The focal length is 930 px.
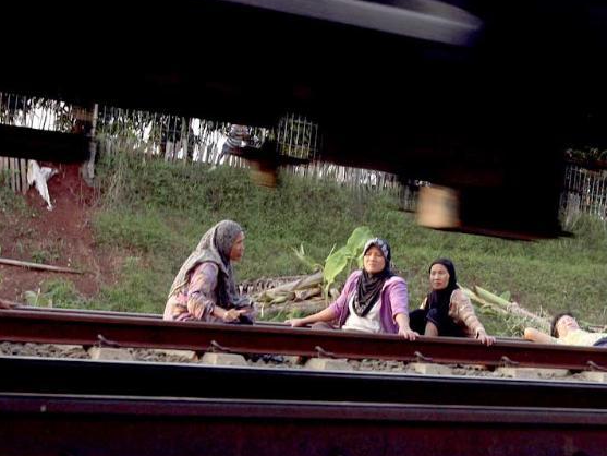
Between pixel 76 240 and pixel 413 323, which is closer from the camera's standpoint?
pixel 413 323

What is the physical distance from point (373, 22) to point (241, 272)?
10.3 metres

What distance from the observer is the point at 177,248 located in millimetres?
13479

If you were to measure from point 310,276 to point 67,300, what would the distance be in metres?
2.97

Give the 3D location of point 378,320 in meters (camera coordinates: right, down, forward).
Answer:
(0.57, 0.70, 7.12)

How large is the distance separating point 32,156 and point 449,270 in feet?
15.7

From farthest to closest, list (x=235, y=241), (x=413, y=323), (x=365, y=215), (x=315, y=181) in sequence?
(x=365, y=215) → (x=413, y=323) → (x=235, y=241) → (x=315, y=181)

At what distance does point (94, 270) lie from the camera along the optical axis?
12.7 m

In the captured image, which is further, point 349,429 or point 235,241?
point 235,241

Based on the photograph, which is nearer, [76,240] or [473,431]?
[473,431]

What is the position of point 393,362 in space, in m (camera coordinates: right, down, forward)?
(0.61, 0.90, 6.25)

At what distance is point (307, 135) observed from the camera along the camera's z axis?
2.95 m

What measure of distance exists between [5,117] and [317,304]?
8500 millimetres

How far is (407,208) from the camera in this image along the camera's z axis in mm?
3350

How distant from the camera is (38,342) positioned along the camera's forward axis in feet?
18.0

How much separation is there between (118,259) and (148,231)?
30.4 inches

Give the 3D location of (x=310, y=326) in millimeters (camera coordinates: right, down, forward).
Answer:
(53, 798, 7562)

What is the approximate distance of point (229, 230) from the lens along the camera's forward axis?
21.2 feet

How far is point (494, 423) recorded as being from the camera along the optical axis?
281cm

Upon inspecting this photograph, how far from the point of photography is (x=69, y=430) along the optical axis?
2423mm

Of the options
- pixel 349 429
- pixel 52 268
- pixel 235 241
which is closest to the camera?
pixel 349 429

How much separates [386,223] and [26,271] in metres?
6.24

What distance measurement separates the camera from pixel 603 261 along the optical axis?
57.9 feet
